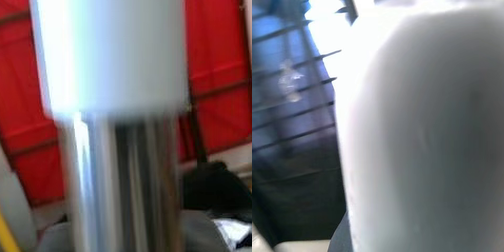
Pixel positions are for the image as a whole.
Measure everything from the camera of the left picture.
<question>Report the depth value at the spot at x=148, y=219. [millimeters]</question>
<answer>64</answer>
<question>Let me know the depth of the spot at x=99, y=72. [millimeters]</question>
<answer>60</answer>
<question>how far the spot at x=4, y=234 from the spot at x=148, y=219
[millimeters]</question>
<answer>1171</answer>
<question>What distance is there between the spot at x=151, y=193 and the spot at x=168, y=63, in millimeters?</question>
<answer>19</answer>
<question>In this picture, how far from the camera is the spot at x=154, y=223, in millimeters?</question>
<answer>65</answer>
